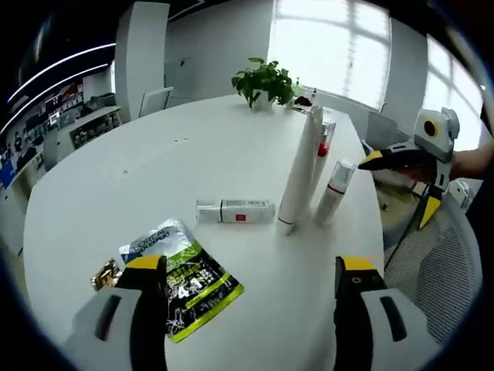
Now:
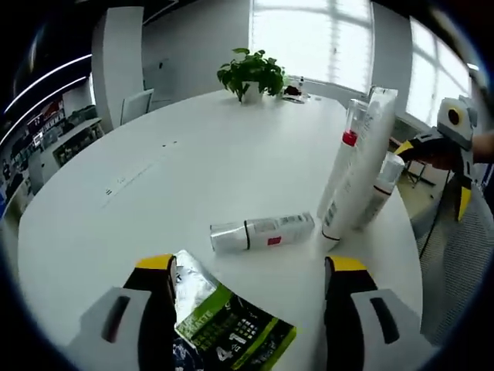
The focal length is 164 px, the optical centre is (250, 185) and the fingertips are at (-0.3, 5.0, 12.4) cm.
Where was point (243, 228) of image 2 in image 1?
[220, 205]
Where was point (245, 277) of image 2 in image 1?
[214, 241]
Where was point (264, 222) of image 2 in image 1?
[235, 202]
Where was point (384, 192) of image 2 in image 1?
[337, 192]
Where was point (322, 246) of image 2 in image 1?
[279, 228]
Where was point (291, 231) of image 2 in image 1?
[254, 212]
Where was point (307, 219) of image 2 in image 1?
[269, 205]
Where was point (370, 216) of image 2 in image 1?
[327, 211]
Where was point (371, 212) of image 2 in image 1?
[328, 208]
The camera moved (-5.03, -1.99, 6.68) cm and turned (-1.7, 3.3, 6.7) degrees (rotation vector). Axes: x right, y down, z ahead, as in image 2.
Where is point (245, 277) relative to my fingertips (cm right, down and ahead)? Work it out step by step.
In image 1: (214, 241)
Lens distortion: too large to triangulate
Depth by eye ≈ 15.8 cm
Right of the camera ≈ -0.6 cm
Down from the camera ≈ 10.1 cm
From the fingertips = (right, down, depth) - fingertips = (-0.6, 10.1, 15.8) - (-0.3, 5.0, 12.4) = (-0.3, 5.1, 3.4) cm
Would the fingertips close on that exact spot? no
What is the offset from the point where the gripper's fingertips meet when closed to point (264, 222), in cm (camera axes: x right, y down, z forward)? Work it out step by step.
In image 1: (235, 202)
Lens distortion: small
Without the rotation = (235, 202) rotated by (1.7, -3.3, -6.7) degrees = (227, 199)
Disparity in x = 227 - 264 = -37 px
Pixels from centre = 227 - 250 = -23 px
Depth = (focal length * move right - pixels from centre * move ahead) / disparity = (164 * (-5.03) - (-23) * 6.68) / (-37) = (-824.92 - (-153.64)) / (-37) = -671.28 / (-37) = 18.1 cm
Right of the camera = (x - centre x) * depth / focal length = (264 - 250) * 18.1 / 164 = 1.5 cm
Down from the camera = (y - centre y) * depth / focal length = (222 - 185) * 18.1 / 164 = 4.1 cm
From the fingertips = (right, down, depth) - fingertips = (1.5, 4.1, 18.1) - (-0.3, 5.0, 12.4) = (1.8, -0.9, 5.7) cm
Would the fingertips close on that exact spot? no
